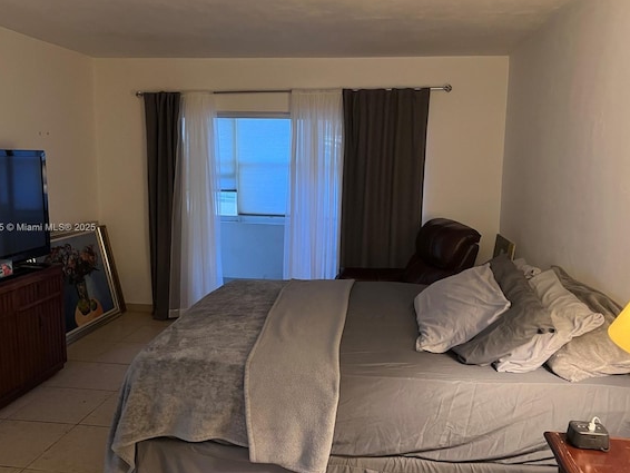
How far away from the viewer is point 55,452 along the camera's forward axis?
2.61 metres

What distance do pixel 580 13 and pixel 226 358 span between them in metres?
2.43

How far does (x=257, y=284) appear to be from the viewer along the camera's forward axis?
10.8 ft

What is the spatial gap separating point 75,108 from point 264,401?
344 centimetres

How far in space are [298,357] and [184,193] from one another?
2.76m

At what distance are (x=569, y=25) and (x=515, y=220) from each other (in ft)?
4.80

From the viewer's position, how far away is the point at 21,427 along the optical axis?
2818 millimetres

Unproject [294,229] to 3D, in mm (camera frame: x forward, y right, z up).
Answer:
(4443, -179, 59)

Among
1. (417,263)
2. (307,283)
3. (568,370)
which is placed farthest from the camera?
(417,263)

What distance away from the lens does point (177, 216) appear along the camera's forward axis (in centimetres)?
453

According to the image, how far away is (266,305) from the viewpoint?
9.31ft

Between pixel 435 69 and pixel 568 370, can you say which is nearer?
pixel 568 370

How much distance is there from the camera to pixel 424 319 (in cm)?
247

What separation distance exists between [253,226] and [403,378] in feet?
11.4

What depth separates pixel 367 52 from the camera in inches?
160

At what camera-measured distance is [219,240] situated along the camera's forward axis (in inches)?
182

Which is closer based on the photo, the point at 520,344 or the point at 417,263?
the point at 520,344

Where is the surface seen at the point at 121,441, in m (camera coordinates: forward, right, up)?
(2.03, -0.76, -0.81)

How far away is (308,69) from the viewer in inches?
170

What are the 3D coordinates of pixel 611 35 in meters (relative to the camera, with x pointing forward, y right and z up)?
(2.27, 1.31, 0.89)

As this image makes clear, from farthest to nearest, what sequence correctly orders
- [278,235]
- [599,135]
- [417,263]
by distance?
[278,235] > [417,263] > [599,135]

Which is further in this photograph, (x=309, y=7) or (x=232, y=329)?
(x=309, y=7)

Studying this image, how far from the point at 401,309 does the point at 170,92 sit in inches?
112
